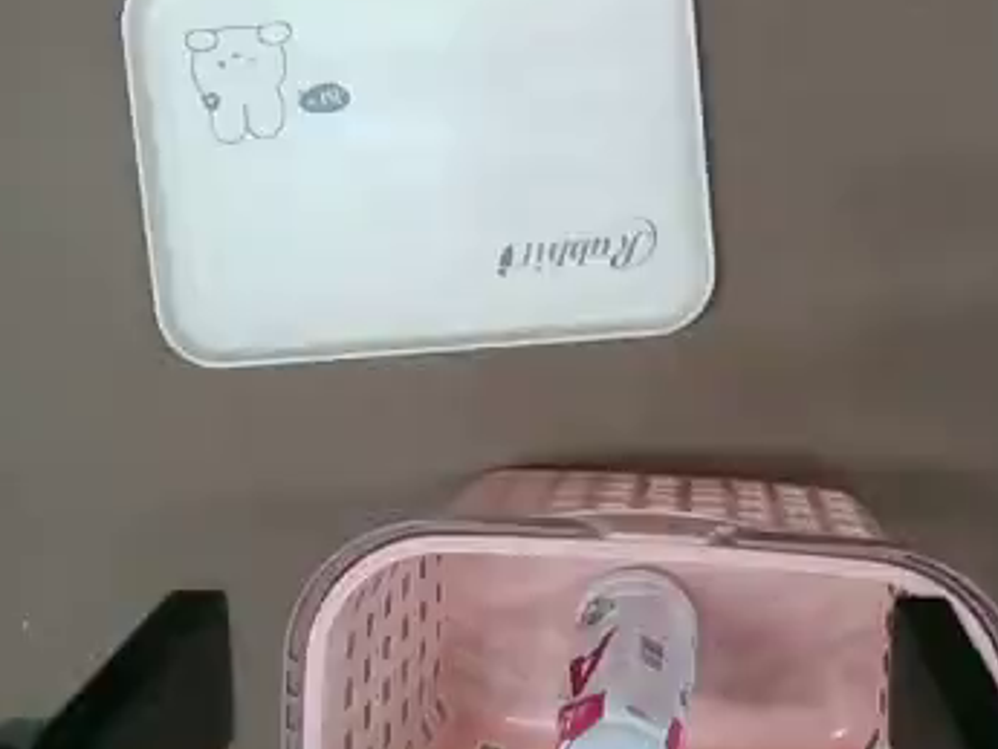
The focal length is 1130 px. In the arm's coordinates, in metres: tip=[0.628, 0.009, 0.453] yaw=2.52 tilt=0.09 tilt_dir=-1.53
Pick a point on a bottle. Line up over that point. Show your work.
Bottle: at (626, 707)
Spot straight below the gripper: (672, 293)
Gap right in the picture ~ -0.014 m
Gap up in the picture ~ -0.158 m
Picture right, in the arm's axes = (cos(yaw), sin(yaw)) = (cos(2.52), sin(2.52)) = (-0.813, 0.582)
Picture up, in the arm's axes = (-sin(yaw), cos(yaw)) = (-0.582, -0.813)
Move = gap right * picture right + gap up * picture up = -0.014 * (-0.813, 0.582) + (-0.158) * (-0.582, -0.813) = (0.103, 0.120) m
Target = tip + move = (0.628, 0.009) + (0.103, 0.120) = (0.731, 0.129) m
Length of the move = sqrt(0.103**2 + 0.120**2) = 0.158 m
Lined up before moving (within 0.02 m)? 0.158 >= 0.02, so no
